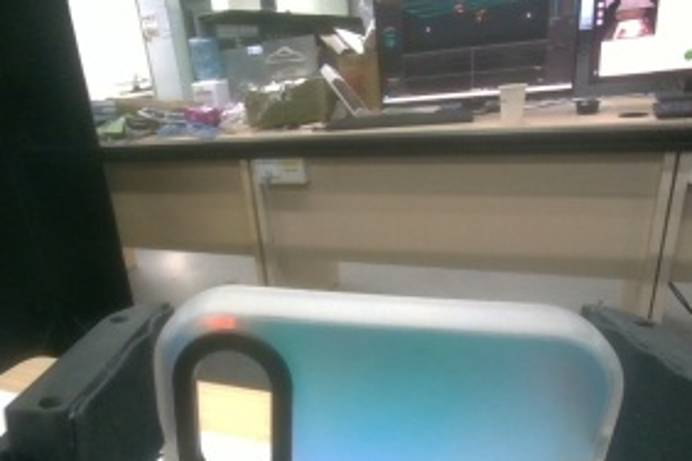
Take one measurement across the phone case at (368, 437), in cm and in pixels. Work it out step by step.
Real size ≈ 6.3 cm
Edge pixels: (165, 437), (607, 437)
Apparent size = 607 - 165 = 442 px
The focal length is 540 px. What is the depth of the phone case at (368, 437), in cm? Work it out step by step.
Depth = focal length * real size / apparent size = 540 * 6.3 / 442 = 7.7 cm
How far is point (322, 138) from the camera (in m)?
1.462
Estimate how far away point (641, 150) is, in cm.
130.1
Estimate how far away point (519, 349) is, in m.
0.071
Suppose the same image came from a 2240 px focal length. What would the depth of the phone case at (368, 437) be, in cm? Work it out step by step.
Depth = focal length * real size / apparent size = 2240 * 6.3 / 442 = 31.9 cm
